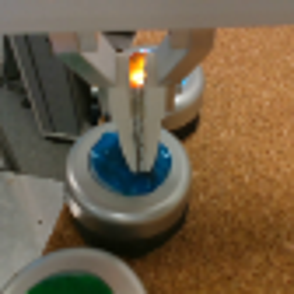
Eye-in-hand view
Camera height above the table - 0.189 m
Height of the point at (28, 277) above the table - 0.036 m
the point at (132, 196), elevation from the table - 0.038 m
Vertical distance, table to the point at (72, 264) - 0.036 m
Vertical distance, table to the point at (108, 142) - 0.048 m
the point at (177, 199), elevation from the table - 0.033 m
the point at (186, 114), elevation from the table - 0.025 m
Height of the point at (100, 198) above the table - 0.039 m
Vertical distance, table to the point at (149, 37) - 0.000 m
